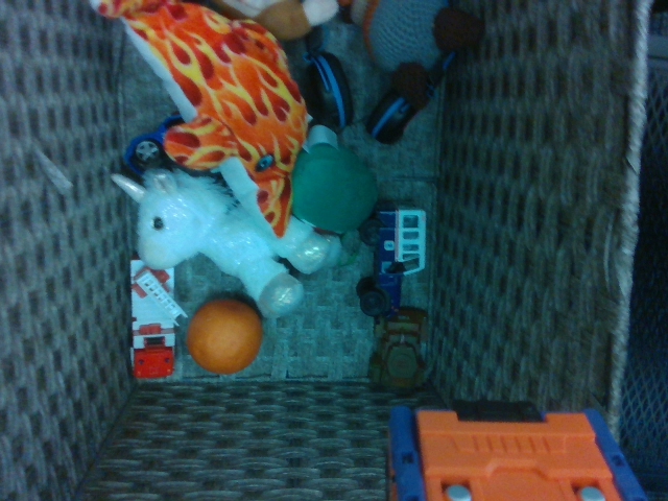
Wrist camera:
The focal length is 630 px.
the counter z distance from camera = No counter visible.
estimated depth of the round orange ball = 591 mm.
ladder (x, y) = x=160, y=293
